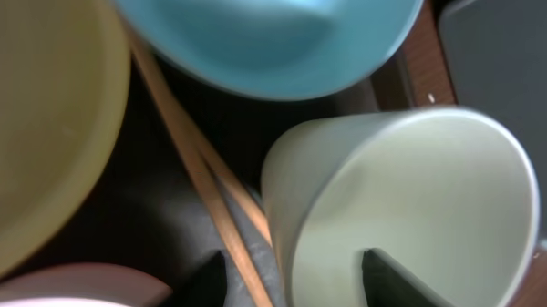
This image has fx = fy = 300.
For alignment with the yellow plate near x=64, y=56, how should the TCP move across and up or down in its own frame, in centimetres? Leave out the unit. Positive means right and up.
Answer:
(-9.0, 5.8)
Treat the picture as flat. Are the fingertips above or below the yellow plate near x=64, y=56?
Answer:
below
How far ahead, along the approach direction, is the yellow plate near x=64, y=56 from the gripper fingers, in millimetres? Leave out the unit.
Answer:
52
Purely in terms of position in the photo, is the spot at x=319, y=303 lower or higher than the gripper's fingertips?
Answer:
lower
